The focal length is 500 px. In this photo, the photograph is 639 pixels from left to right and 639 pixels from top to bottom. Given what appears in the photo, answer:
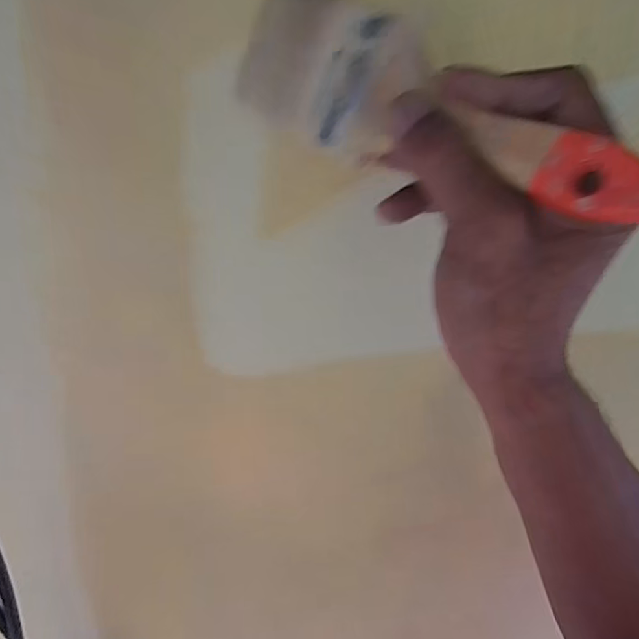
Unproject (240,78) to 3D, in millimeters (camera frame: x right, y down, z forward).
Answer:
(-39, -120, 269)

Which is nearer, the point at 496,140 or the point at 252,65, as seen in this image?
the point at 496,140

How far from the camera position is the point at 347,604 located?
362 mm

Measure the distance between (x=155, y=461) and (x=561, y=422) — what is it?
10.22 inches

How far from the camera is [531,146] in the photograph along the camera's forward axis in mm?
187

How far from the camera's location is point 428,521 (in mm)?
358

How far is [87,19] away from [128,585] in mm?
358

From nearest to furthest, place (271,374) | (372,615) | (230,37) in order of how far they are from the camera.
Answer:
(230,37) < (271,374) < (372,615)

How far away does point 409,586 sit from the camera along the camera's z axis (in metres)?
0.371

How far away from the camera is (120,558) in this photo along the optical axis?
35.5 centimetres

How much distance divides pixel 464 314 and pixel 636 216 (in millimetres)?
68

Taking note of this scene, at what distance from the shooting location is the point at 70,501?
1.104ft

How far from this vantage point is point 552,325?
198mm

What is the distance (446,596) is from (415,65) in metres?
0.368

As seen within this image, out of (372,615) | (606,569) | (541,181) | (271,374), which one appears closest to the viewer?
(541,181)

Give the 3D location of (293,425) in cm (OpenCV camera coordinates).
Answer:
(-1.6, 7.2, 33.1)

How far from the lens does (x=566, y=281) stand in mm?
190

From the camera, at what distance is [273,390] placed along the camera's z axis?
1.071 ft

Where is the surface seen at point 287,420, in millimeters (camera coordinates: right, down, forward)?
(-21, 68, 331)

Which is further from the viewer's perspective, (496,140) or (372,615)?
(372,615)

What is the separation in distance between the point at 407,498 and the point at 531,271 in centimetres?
22.1

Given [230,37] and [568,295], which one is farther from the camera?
[230,37]

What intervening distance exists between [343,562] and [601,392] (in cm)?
23.0
